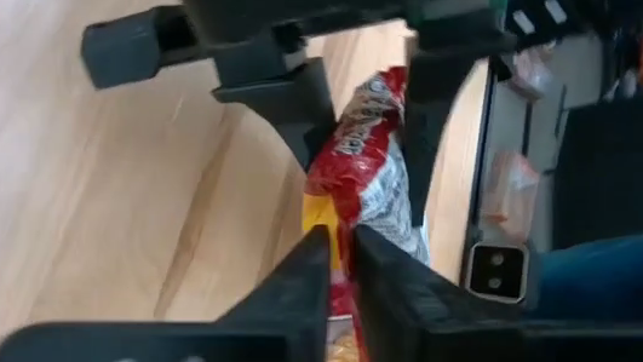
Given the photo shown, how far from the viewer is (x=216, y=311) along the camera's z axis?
0.193 m

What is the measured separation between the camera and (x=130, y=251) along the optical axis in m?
0.171

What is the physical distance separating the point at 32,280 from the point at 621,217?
240.4cm

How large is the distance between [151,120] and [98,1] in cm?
5.8

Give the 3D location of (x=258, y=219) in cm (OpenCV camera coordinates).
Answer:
(-3.5, 2.1, 21.3)

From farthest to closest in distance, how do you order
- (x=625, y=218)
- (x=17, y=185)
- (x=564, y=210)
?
(x=564, y=210), (x=625, y=218), (x=17, y=185)

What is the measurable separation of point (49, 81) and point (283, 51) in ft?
0.353

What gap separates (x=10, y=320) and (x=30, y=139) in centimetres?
7.0

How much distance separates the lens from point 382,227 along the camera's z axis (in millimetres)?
119

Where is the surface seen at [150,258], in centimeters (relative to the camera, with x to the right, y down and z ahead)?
(-7.8, 3.5, 17.6)

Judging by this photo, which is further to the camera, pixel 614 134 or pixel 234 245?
pixel 614 134

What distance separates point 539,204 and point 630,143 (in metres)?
0.549

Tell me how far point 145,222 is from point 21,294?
5.3 cm

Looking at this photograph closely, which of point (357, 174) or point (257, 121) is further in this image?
point (257, 121)

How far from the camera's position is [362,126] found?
13.2 cm

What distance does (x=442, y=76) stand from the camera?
0.120m

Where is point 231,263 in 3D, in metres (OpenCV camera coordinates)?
(-0.047, 0.042, 0.201)

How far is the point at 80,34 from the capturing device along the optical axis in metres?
0.167

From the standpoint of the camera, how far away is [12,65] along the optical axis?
151mm

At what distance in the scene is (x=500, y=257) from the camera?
0.306 metres

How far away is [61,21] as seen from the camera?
0.163 m

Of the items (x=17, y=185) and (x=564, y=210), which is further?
(x=564, y=210)

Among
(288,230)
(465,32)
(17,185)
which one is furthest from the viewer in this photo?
(288,230)
